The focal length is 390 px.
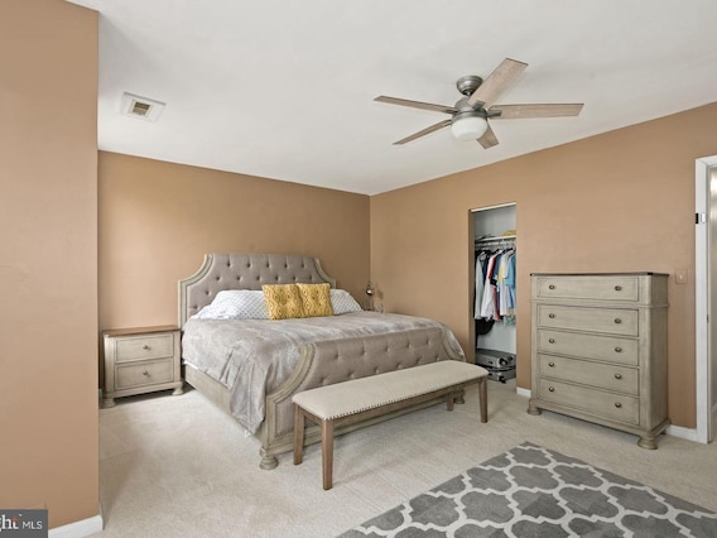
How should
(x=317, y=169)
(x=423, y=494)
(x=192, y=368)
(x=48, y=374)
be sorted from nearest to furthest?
(x=48, y=374), (x=423, y=494), (x=192, y=368), (x=317, y=169)

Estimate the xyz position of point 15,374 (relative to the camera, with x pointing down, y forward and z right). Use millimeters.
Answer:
(459, 1721, -1492)

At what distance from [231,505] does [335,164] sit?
345 centimetres

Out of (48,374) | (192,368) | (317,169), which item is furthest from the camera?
(317,169)

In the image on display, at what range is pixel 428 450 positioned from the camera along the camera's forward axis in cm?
277

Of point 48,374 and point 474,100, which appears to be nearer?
point 48,374

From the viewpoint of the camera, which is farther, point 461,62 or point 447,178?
point 447,178

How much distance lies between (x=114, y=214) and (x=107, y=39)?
7.76ft

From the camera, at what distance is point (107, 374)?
3684 mm

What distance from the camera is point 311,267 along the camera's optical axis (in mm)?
5308

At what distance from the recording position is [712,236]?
3.10m

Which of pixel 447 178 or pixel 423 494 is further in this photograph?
pixel 447 178

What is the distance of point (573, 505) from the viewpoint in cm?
209

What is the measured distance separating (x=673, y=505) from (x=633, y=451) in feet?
2.25

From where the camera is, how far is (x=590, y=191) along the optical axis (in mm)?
3532

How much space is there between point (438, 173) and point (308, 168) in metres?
1.61

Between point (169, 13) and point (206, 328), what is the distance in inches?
101

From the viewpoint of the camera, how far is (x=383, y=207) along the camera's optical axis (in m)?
5.88

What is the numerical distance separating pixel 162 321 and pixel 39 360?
2669 millimetres

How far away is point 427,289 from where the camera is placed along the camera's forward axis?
5193 mm

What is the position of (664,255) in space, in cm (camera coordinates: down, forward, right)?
(-11, 307, 244)

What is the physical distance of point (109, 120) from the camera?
3.22m

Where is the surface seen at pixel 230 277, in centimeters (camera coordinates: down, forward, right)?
(10, 468, -153)
